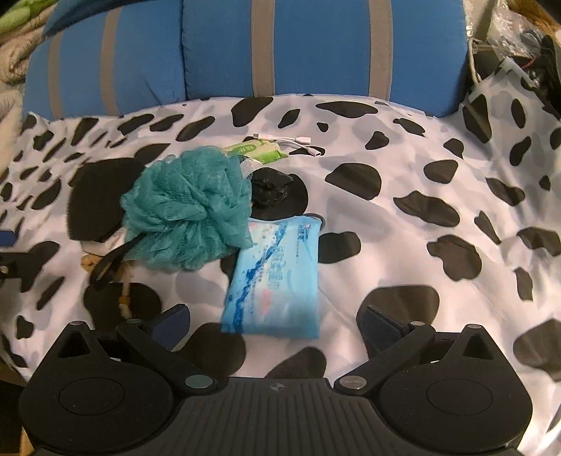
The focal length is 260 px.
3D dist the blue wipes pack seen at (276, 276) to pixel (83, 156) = 548mm
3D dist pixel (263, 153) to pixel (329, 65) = 236mm
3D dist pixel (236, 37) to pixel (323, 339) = 522mm
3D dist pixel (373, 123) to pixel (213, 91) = 334mm
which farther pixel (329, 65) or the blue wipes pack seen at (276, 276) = Pixel (329, 65)
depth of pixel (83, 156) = 457mm
